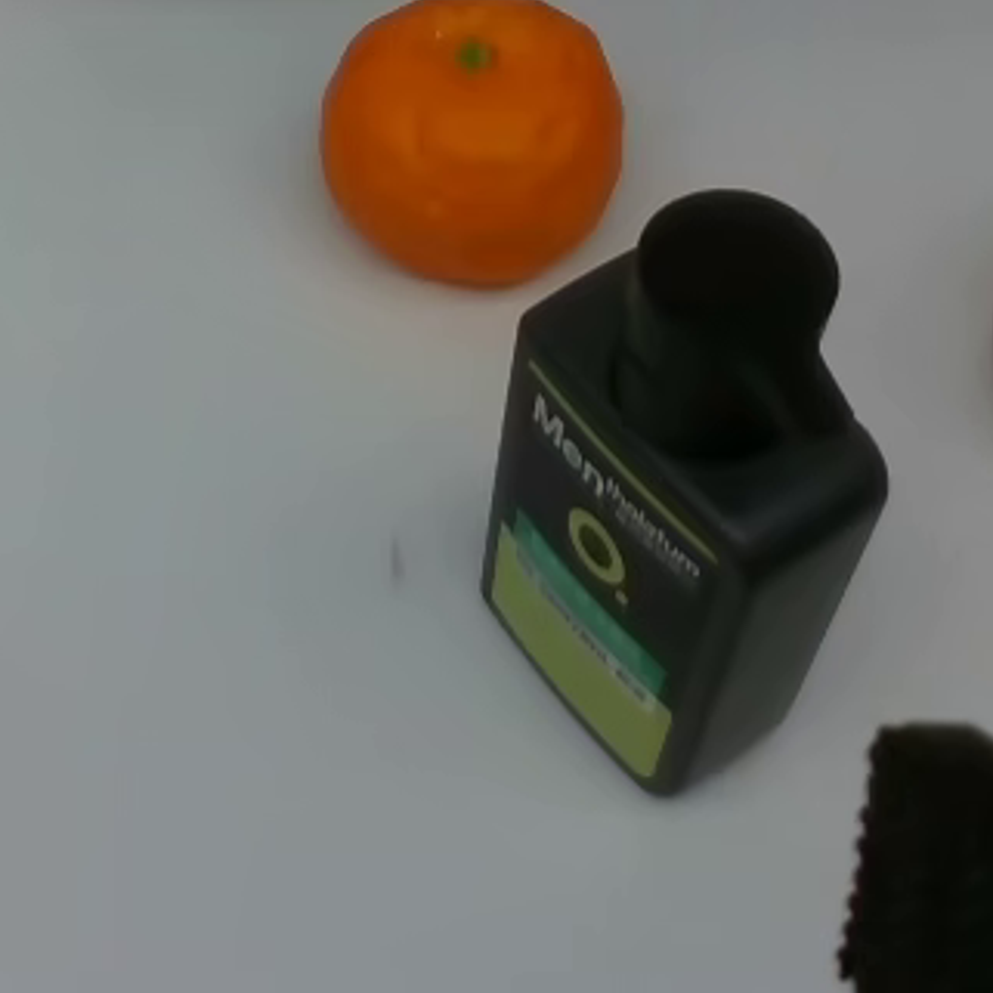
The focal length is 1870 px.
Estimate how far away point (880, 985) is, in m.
0.119
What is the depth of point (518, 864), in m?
0.378
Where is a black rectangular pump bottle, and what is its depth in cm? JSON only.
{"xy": [691, 481], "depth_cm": 31.5}
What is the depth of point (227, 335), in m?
0.458
